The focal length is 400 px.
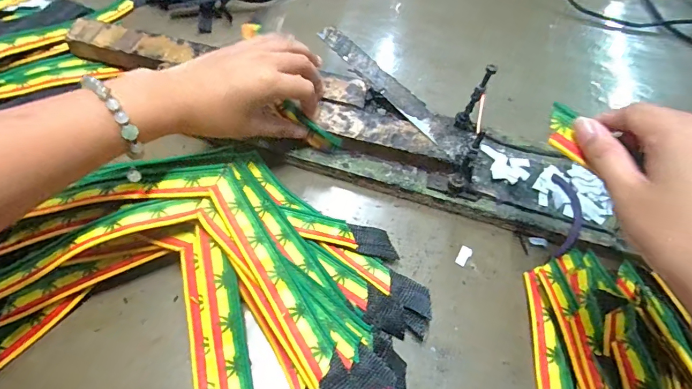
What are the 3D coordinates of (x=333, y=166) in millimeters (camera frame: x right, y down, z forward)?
(-12, -28, 393)

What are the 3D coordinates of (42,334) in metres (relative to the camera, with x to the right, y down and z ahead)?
(-0.234, 0.108, 0.310)

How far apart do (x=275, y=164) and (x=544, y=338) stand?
0.283m

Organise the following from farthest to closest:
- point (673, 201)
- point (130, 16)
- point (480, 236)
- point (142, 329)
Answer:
1. point (130, 16)
2. point (480, 236)
3. point (142, 329)
4. point (673, 201)

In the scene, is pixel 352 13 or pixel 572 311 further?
pixel 352 13

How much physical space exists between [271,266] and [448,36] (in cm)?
41.0

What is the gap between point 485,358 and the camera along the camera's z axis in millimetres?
324

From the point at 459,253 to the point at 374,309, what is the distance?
0.104 metres

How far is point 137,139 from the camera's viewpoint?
27.6 cm

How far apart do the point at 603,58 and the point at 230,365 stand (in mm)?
594

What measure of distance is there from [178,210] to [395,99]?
0.230 m

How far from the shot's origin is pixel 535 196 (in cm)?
39.1

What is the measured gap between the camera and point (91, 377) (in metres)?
0.300

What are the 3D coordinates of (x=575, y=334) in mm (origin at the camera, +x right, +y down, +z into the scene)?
(180, 110, 315)

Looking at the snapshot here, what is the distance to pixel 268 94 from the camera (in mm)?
317

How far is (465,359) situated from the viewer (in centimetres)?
32.3

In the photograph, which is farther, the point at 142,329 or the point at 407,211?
the point at 407,211

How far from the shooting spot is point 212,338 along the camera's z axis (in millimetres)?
301

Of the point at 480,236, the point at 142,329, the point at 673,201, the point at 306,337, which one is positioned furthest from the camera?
the point at 480,236

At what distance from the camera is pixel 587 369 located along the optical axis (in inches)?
11.91

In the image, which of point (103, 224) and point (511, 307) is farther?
point (511, 307)

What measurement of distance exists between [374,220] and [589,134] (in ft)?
0.641

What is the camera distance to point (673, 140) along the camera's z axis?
0.200 metres
